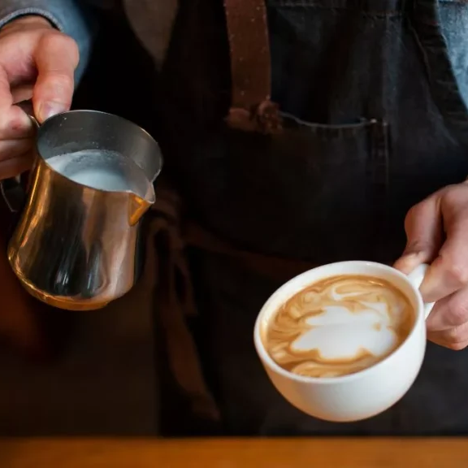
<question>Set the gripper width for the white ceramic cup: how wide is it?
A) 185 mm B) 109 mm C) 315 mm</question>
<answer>B)</answer>
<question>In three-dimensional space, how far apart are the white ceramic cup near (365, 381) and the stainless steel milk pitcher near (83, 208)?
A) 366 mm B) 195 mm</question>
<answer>B)</answer>
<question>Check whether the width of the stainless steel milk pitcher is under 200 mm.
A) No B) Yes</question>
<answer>B)</answer>
